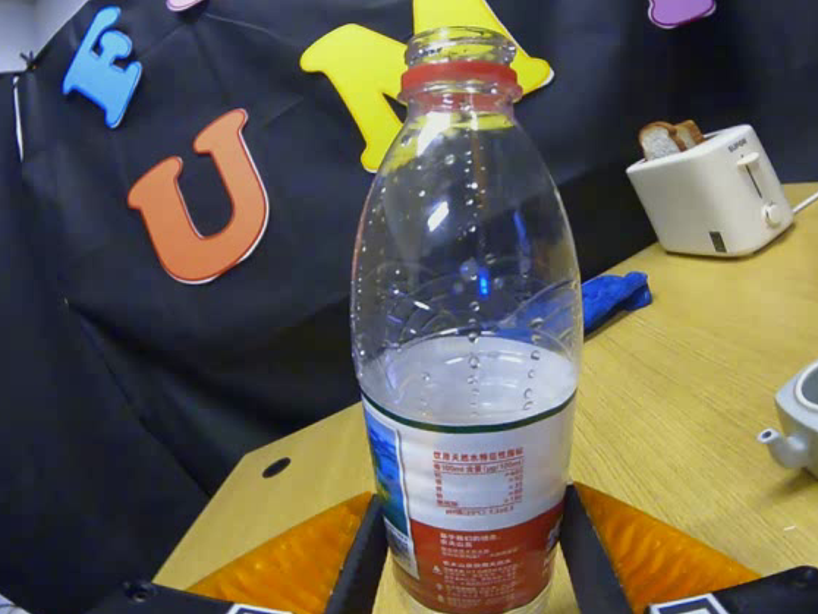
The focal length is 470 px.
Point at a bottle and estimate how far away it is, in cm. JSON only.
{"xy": [462, 279], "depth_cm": 9.4}
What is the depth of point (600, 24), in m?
0.639
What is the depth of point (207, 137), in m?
0.655
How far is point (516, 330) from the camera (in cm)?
9.7
